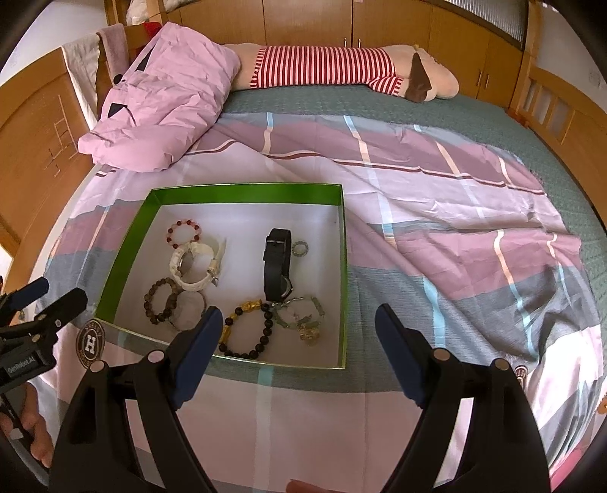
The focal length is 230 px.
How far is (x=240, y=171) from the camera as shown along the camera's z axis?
1.326ft

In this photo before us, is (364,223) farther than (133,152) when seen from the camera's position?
No

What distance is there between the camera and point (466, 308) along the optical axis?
24.1cm

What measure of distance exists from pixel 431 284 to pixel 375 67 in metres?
0.800

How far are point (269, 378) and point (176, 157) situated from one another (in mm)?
469

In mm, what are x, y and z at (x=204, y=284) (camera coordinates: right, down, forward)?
(-118, 46, 266)

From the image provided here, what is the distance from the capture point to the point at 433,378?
0.063m

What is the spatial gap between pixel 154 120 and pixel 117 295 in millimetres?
445

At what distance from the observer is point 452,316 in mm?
214

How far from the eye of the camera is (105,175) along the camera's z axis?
46.3cm

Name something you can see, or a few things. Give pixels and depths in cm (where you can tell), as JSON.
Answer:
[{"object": "green chain bracelet", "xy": [302, 317]}, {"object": "black-and-gold bead bracelet", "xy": [247, 330]}, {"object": "brown bead bracelet", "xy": [162, 302]}, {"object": "white watch", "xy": [192, 266], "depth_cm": 29.2}, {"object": "striped plush toy", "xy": [342, 68], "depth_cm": 64.8}, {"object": "green box", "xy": [243, 192], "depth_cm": 28.9}]

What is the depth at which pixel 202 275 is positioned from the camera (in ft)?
0.935

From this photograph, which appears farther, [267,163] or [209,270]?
[267,163]

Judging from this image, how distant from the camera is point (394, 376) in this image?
0.208 m

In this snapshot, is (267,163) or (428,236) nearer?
(428,236)

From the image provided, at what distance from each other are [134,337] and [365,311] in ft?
0.977

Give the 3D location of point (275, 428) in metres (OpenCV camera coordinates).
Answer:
(-0.025, 0.183, 0.183)

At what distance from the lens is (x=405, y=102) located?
63.0cm
